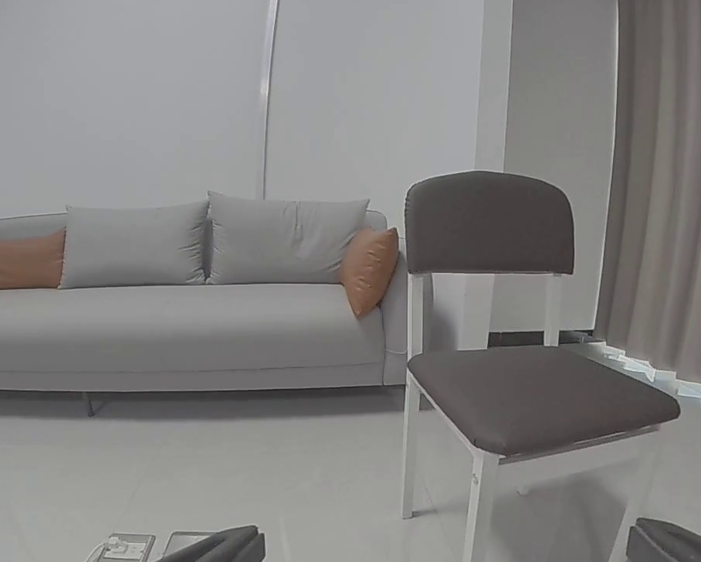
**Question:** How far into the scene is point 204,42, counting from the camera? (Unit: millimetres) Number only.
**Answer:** 1930

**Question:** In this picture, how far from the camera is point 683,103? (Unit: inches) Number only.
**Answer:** 61.5

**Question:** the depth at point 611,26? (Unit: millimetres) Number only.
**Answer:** 2036

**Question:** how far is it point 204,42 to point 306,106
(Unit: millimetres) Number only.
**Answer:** 649

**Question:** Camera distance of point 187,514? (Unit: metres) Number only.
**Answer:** 0.881

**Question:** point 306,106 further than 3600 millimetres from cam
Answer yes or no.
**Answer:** No.

